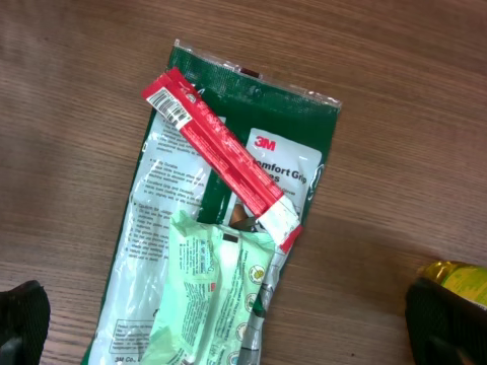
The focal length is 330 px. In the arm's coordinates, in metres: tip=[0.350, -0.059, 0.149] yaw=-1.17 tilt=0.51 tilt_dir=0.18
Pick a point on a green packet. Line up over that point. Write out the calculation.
Green packet: pixel (219, 254)
Where the gripper would land: (211, 241)
Offset right in the image ≈ 0.006 m
Offset up in the image ≈ -0.009 m
Image right, in the arm's axes = (cos(yaw), sin(yaw)) = (cos(-1.17), sin(-1.17)) = (0.390, -0.921)
Image up, in the arm's axes = (-sin(yaw), cos(yaw)) = (0.921, 0.390)
Move = offset right × image right + offset up × image up = 0.006 × (0.390, -0.921) + (-0.009) × (0.921, 0.390) = (-0.006, -0.009) m
Target = tip + move = (0.350, -0.059) + (-0.006, -0.009) = (0.344, -0.068) m
Distance to move = √((-0.006)² + (-0.009)²) = 0.011 m
Lined up before the move (within 0.02 m)? 0.011 < 0.02, so yes
